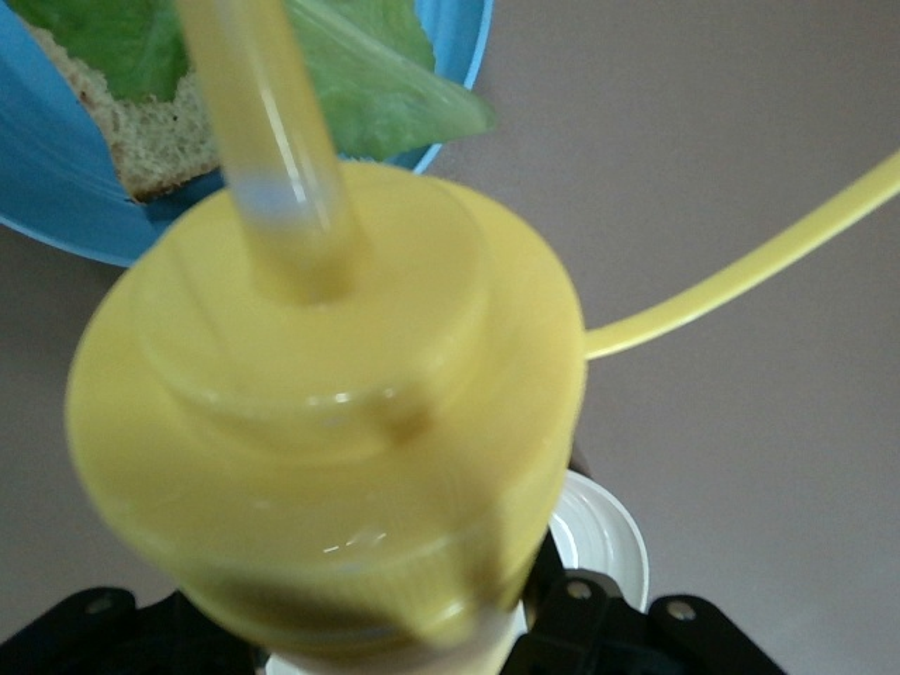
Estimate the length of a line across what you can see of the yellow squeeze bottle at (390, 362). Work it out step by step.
True size ≈ 7.4 cm
Endpoints: (120, 282), (576, 418)
Size in pixels = √((576 − 120)² + (418 − 282)²) = 476 px
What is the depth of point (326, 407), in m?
0.066
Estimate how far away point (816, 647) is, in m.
0.408
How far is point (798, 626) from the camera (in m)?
0.393
